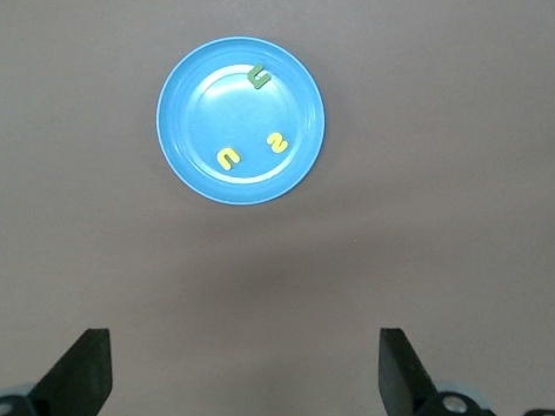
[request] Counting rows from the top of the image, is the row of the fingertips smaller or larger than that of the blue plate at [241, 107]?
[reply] The row number is larger for the fingertips.
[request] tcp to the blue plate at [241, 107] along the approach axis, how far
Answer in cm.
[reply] Along where the gripper points, the separation between its tips and the blue plate at [241, 107] is 39.6 centimeters.
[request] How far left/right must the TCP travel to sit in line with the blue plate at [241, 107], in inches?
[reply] Laterally, the blue plate at [241, 107] lies away from the gripper tips by 1.2 inches to the left.
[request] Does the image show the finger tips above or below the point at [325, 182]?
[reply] The finger tips appear below the point at [325, 182] in the image.
